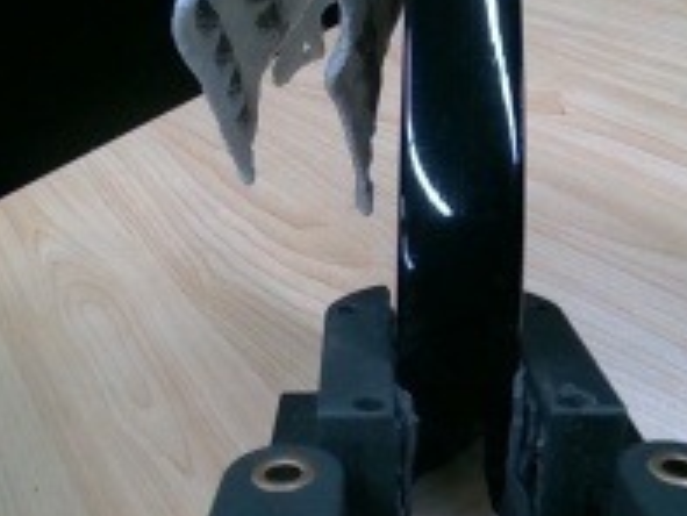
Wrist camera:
camera to the plate at pixel (458, 141) distance pls
In inches, please.
Around 3.2 inches
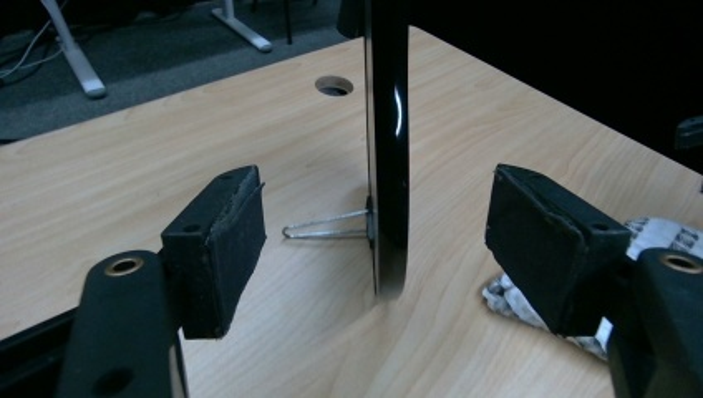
camera to the desk at pixel (166, 158) distance pls
In inches, please.
Around 13.3 inches
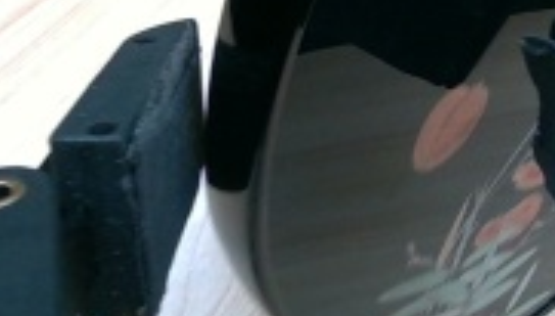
camera to the tray at pixel (538, 29) distance pls
In inches, please.
Around 4.0 inches
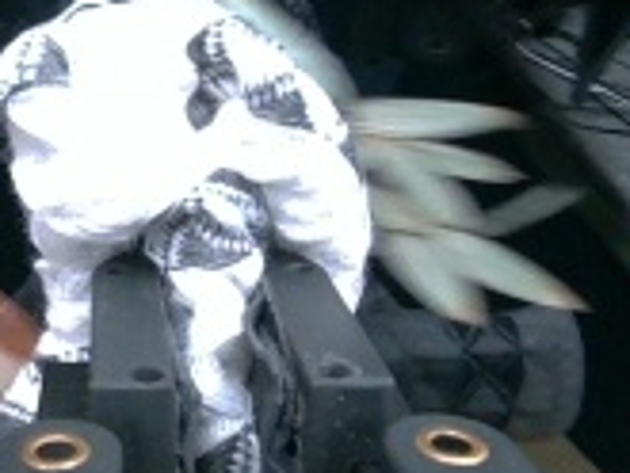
camera to the bunched cloth at pixel (185, 123) distance pls
In inches, please.
Around 3.5 inches
